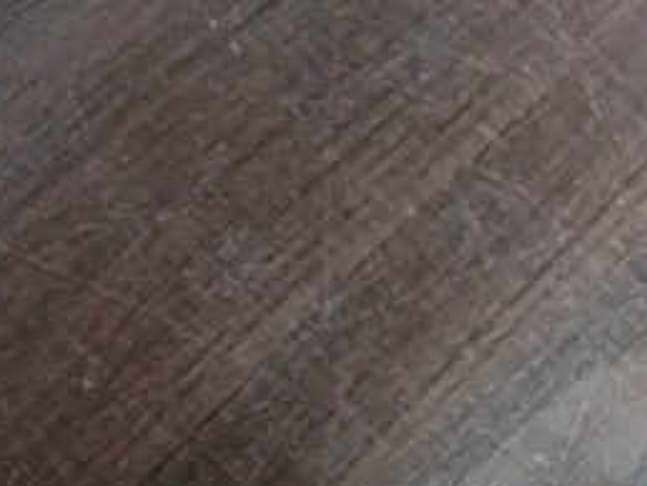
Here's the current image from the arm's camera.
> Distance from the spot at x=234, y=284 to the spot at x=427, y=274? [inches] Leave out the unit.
1.3
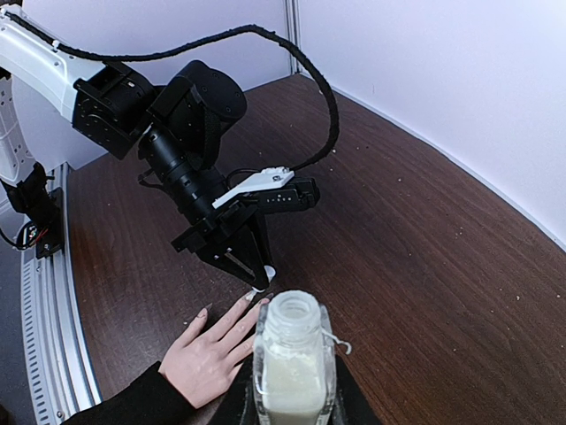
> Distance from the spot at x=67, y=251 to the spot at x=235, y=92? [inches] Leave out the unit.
17.3
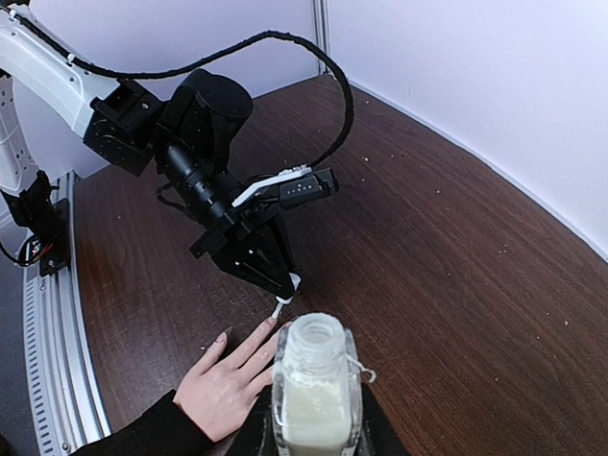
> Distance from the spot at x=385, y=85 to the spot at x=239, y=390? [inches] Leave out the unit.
27.1
